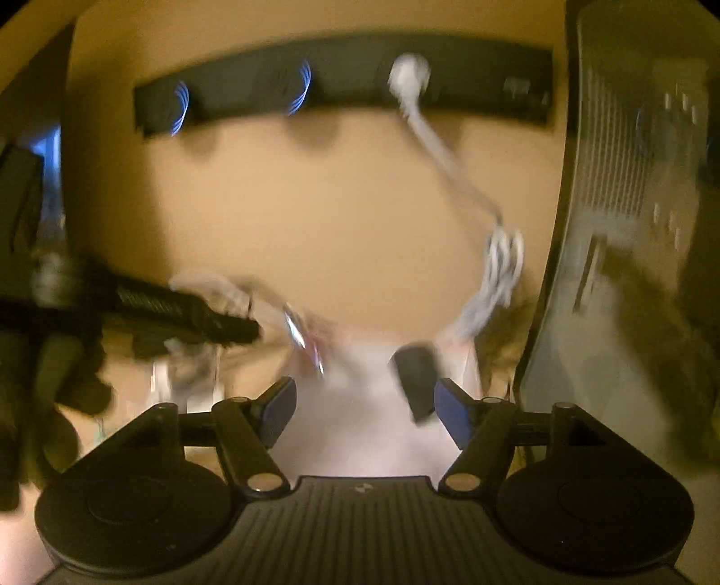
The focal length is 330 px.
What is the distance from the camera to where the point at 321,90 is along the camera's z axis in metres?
0.292

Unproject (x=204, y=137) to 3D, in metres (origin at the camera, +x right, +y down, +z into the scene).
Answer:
(-0.194, -0.205, 0.343)

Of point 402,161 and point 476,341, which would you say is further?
point 476,341

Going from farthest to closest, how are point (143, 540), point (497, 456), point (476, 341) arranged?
point (476, 341) → point (497, 456) → point (143, 540)

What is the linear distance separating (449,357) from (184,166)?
0.403 m

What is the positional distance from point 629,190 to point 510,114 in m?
0.139

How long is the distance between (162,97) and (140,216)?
181mm

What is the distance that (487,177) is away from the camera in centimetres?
31.9

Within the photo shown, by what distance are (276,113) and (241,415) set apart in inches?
13.56

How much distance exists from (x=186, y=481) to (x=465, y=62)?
1.183 ft

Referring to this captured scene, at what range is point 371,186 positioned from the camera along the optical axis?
0.346 metres

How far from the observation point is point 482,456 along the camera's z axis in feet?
0.214

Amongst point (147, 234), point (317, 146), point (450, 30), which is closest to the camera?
point (450, 30)

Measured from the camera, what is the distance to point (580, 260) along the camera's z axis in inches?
10.16

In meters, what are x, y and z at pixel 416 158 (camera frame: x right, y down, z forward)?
(0.055, -0.152, 0.323)

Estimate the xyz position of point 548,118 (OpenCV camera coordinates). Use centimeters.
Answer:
(19.2, -19.2, 27.0)

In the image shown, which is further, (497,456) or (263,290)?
(263,290)

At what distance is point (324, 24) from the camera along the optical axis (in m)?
0.257

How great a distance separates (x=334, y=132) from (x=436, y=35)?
6.00 inches

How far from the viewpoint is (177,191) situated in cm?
38.3

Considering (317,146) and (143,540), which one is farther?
(317,146)

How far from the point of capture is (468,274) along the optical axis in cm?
37.4

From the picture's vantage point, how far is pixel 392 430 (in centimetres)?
33.2
